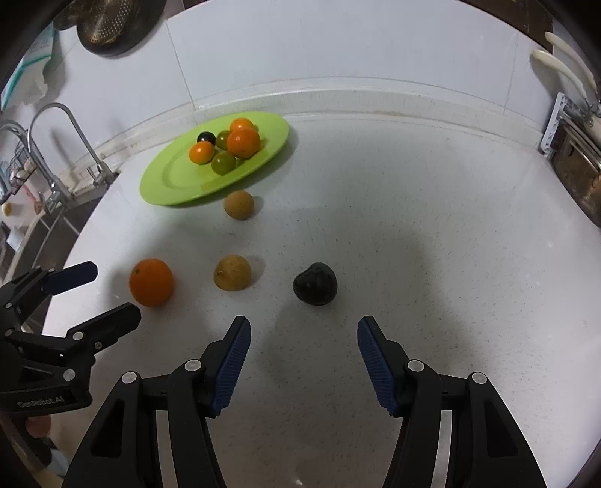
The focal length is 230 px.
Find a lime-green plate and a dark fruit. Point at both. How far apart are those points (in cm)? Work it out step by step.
Lime-green plate: pixel (172, 180), depth: about 25.9 cm
Dark fruit: pixel (316, 285), depth: about 13.9 cm
Offset in the image plane: about 21.8 cm
Depth offset = 25.9 - 13.9 = 12.0 cm
Total distance = sqrt(offset in the image plane^2 + depth offset^2) = sqrt(21.8^2 + 12.0^2) = 24.9 cm
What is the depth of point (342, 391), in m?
0.12
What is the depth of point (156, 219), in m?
0.23
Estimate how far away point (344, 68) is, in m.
0.26
